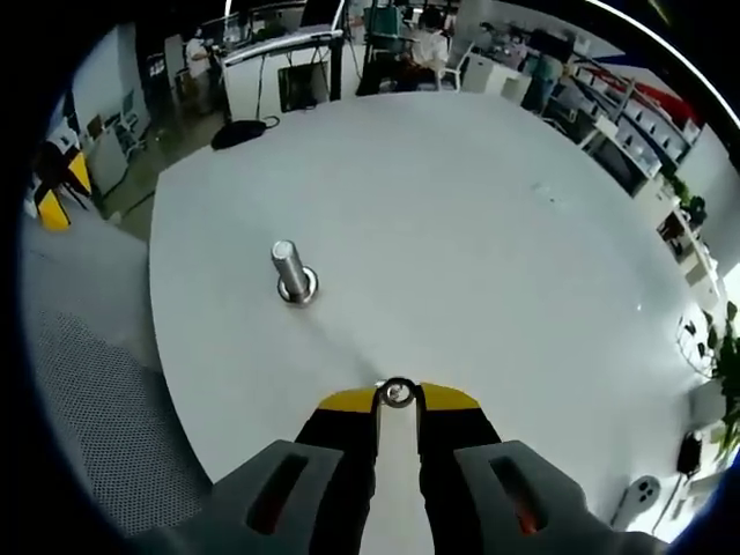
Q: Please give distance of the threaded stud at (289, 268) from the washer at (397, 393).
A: Around 109 mm, point to point.
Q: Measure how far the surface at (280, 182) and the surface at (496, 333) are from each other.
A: Best guess: 313 mm.
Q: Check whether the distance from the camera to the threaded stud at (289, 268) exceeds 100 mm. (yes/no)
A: yes
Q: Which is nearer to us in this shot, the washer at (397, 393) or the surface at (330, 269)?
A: That's the washer at (397, 393).
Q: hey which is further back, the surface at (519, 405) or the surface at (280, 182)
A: The farther one is the surface at (280, 182).
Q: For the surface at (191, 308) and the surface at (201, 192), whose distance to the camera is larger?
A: Looks like the surface at (201, 192).
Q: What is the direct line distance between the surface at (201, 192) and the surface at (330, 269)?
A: My estimate is 255 mm.
